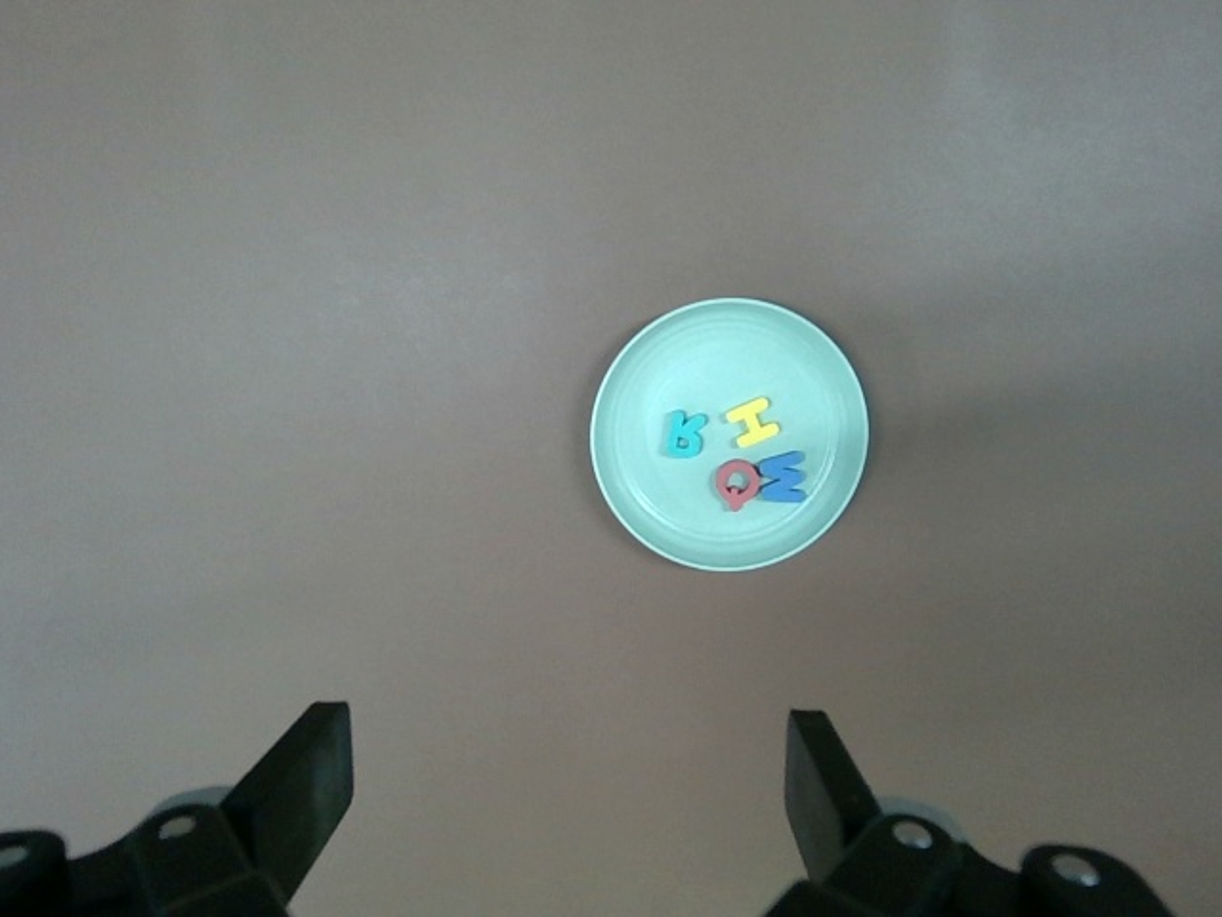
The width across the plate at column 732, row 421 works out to 8 inches.
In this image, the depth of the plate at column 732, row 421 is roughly 22 inches.
